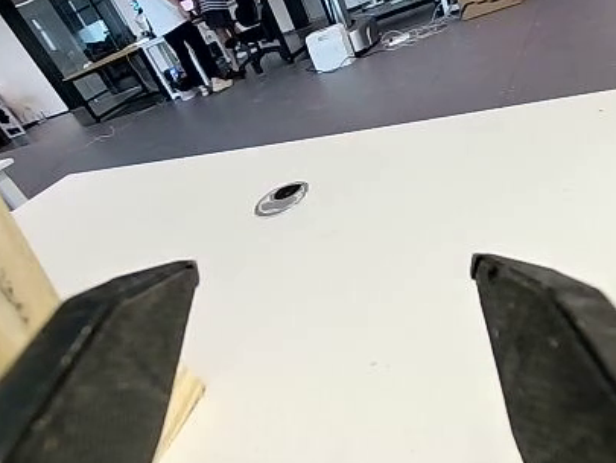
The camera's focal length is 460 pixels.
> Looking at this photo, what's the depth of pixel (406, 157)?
40.1 cm
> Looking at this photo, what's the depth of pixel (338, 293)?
30.0 cm
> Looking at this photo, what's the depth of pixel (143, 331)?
8.1 cm
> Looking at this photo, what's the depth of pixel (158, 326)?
8.6 cm
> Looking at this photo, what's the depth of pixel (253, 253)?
39.1 cm
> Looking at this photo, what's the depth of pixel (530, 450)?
7.5 cm
